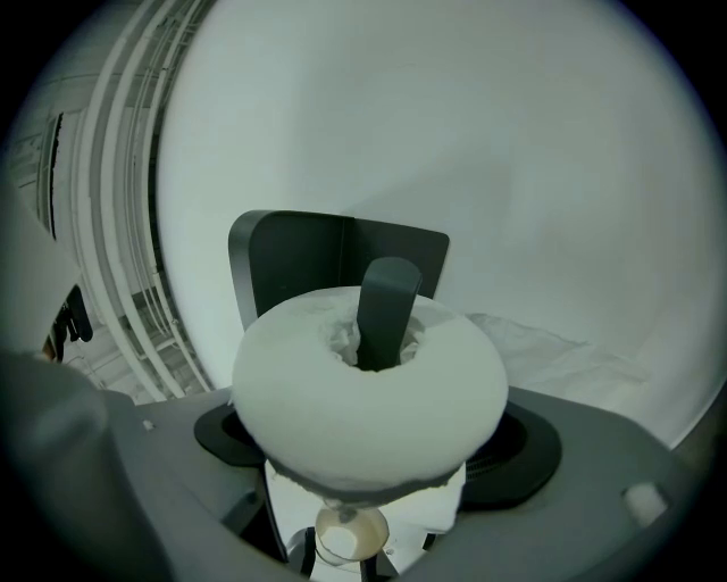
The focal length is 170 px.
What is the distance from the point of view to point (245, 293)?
2.80 inches

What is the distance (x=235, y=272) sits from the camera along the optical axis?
0.07 meters

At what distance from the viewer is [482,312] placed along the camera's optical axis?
0.11 meters

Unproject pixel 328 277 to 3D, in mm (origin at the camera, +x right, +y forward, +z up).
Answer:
(-26, 120, 10)

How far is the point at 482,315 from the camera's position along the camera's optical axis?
113 millimetres

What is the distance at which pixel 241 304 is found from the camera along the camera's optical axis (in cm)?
7.8

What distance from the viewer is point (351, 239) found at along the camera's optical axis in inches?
4.67

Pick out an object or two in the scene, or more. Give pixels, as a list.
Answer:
- new toilet paper roll (369, 387)

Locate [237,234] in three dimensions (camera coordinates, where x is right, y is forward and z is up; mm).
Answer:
(-59, 67, 27)

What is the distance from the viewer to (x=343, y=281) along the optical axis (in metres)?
0.13

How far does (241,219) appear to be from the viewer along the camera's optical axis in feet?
0.24
